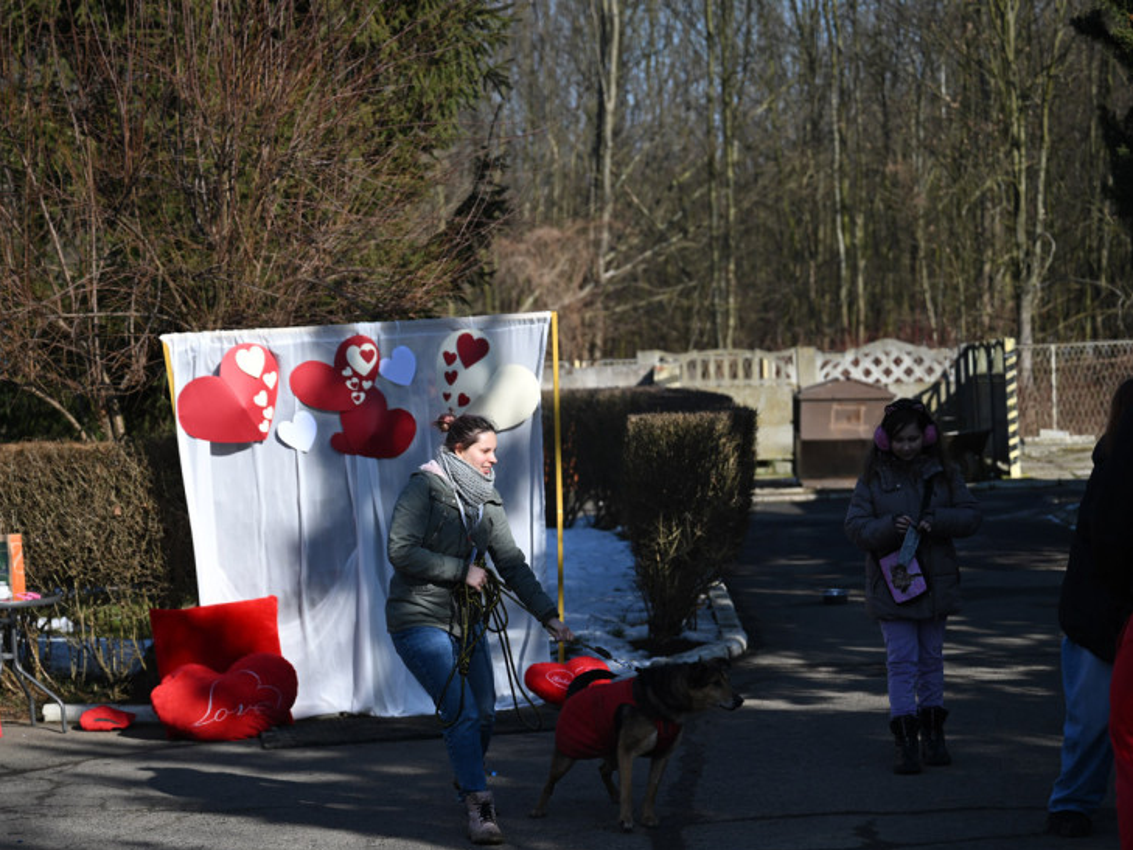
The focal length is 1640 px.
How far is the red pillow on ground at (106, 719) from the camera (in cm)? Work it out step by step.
Edges: (79, 718), (135, 718)
Real size ≈ 35.0 cm
Size in the image = 135 − 79 = 56 px
Distance from the camera = focal length × real size ÷ size in the image = 1640 × 35.0 ÷ 56 = 1025.0 cm
